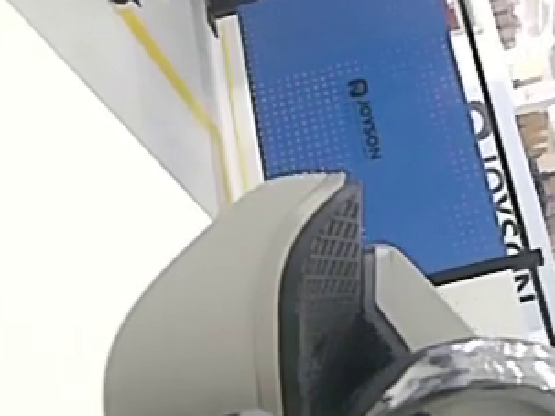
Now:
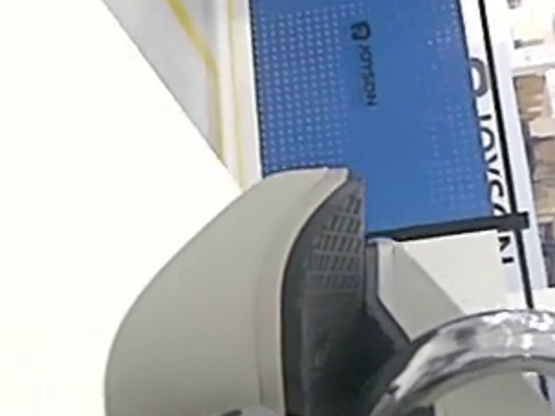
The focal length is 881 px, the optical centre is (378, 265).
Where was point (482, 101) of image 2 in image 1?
[485, 143]
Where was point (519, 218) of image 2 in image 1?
[533, 255]
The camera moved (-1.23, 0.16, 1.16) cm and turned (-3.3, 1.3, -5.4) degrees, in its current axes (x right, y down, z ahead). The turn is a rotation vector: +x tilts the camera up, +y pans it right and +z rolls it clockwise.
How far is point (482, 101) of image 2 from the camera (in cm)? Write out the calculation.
In image 1: (485, 143)
Lens distortion: small
Without the rotation = (485, 143) rotated by (3.3, -1.3, 5.4) degrees = (479, 101)
Shift in x = 479 − 482 = -3 px, too small to triangulate
Depth ≈ 349.3 cm
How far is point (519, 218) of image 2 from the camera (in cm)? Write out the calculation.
In image 1: (533, 255)
Lens distortion: small
Without the rotation = (533, 255) rotated by (3.3, -1.3, 5.4) degrees = (515, 218)
Shift in x = 515 − 519 = -4 px, too small to triangulate
Depth ≈ 332.0 cm
